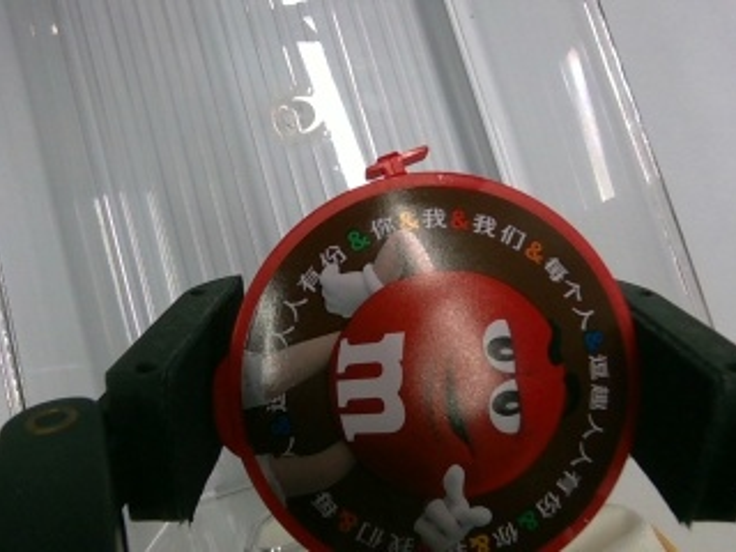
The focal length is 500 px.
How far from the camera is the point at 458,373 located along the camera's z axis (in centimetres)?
6.6

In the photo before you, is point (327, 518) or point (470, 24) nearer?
point (327, 518)

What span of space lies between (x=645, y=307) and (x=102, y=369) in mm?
171

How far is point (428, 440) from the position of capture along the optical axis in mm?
66

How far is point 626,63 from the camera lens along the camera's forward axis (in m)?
0.211

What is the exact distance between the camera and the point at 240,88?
0.192m

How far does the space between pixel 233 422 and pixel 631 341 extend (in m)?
0.057

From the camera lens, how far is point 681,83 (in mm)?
213

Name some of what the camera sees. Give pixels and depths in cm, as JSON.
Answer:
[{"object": "round candy tub", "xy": [426, 369], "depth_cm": 6.5}]

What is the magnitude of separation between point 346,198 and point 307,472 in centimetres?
3.7

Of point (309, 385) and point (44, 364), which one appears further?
point (44, 364)

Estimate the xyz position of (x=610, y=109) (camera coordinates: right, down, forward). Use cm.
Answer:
(10.2, -7.0, 20.8)

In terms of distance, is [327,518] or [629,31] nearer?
[327,518]

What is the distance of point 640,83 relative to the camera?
211mm

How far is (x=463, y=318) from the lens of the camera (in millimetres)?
66

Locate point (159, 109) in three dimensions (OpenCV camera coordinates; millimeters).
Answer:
(-78, -63, 188)

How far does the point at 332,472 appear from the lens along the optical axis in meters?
0.067

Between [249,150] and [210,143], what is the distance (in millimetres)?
15
